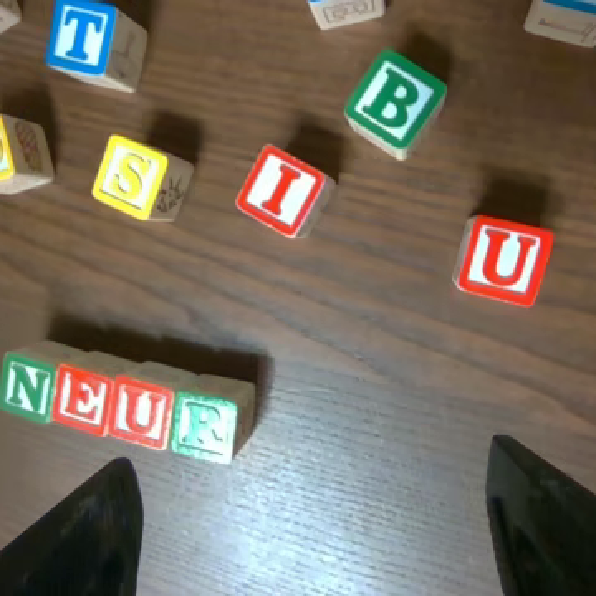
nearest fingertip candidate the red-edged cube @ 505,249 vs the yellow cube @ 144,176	The red-edged cube.
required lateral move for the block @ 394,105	Right.
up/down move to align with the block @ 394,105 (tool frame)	Up 2 inches.
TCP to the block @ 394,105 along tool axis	6 inches.
